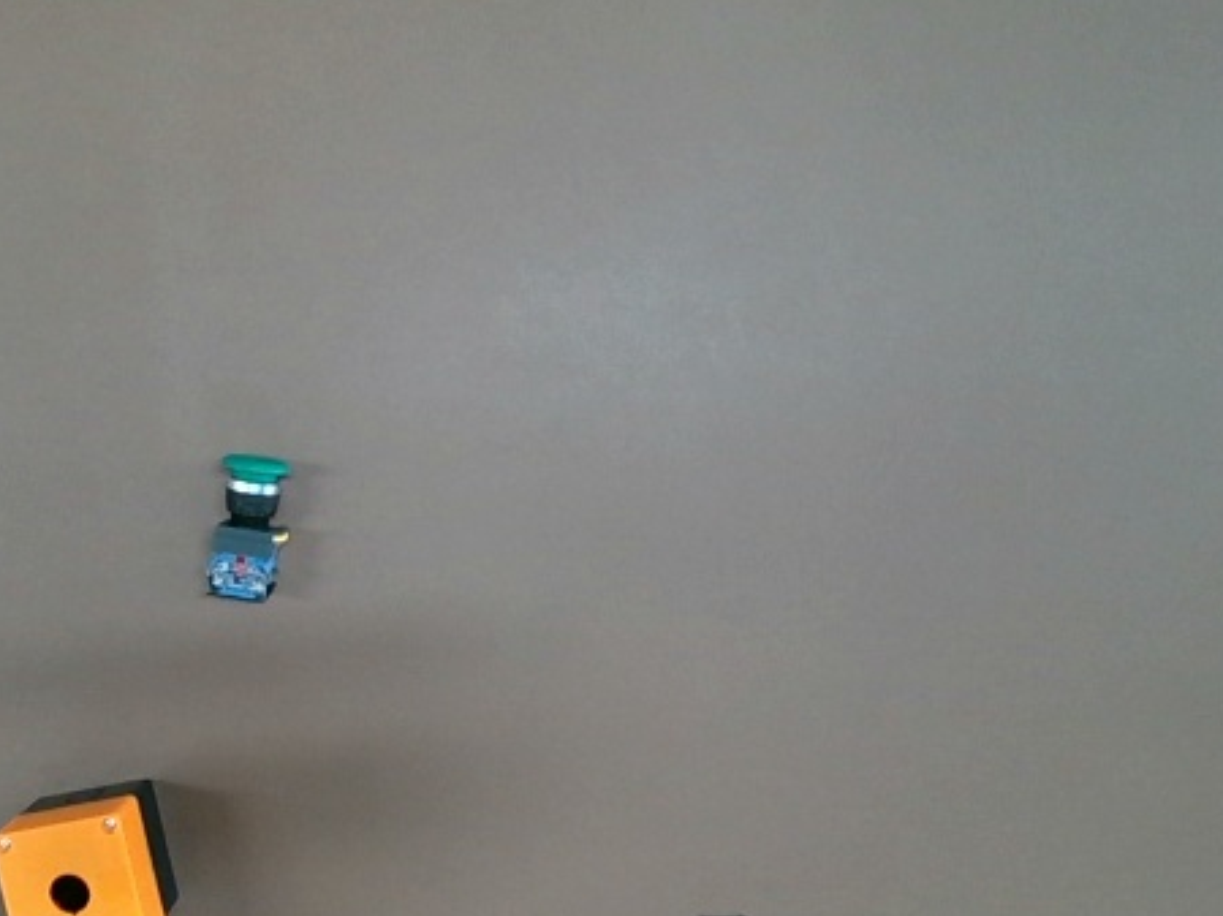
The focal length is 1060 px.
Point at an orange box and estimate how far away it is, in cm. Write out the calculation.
Pixel: (80, 862)
Edges: (3, 895), (167, 858)
Size in the image = sqrt((167 - 3)^2 + (895 - 858)^2) = 168 px
Real size: about 8.8 cm
Depth = focal length * real size / size in the image = 1060 * 8.8 / 168 = 55.5 cm
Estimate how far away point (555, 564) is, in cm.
60.6
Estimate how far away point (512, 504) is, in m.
0.60
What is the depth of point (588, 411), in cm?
59.6
